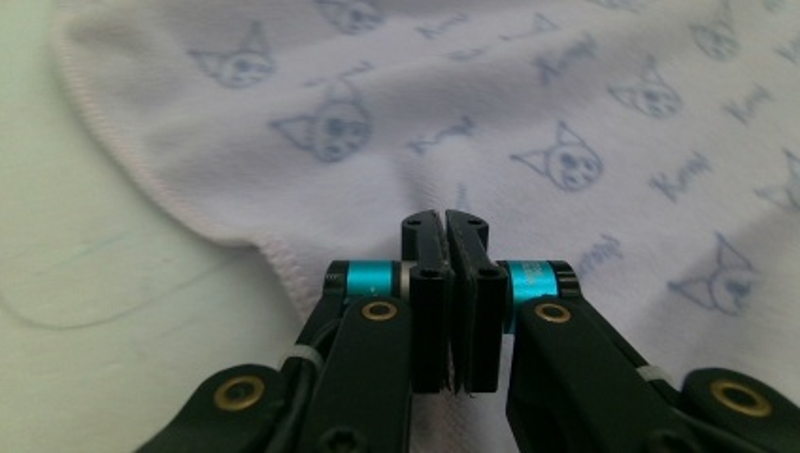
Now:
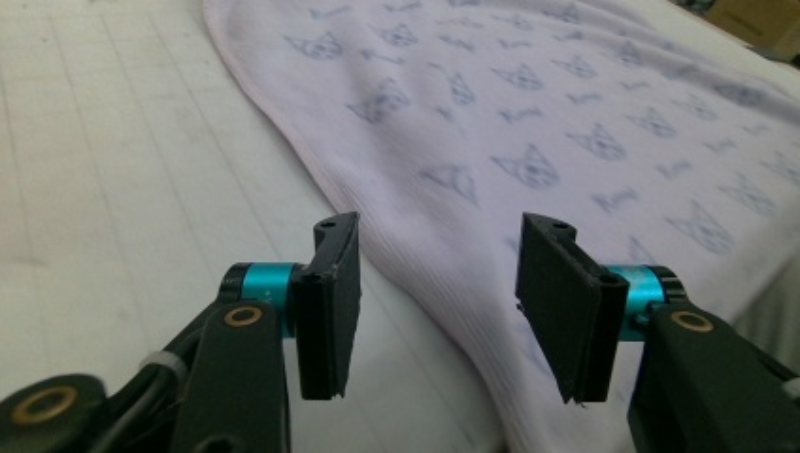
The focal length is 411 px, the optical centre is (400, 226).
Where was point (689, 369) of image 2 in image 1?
on the gripper
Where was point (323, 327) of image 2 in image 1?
on the gripper
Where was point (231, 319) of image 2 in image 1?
on the gripper
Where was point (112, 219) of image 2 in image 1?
out of view
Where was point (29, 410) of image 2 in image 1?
on the gripper
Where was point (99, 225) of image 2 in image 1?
out of view
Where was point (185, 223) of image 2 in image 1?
out of view
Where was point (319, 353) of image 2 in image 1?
on the gripper
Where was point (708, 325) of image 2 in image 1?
on the gripper
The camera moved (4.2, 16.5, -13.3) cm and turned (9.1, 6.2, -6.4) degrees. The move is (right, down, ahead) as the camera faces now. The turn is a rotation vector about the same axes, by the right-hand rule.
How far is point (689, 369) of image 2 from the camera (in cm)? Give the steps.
In image 1: it moves with the camera, so can't triangulate
Depth by eye: about 5.8 cm
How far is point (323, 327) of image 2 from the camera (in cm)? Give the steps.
In image 1: it moves with the camera, so can't triangulate
Depth by eye: about 7.1 cm
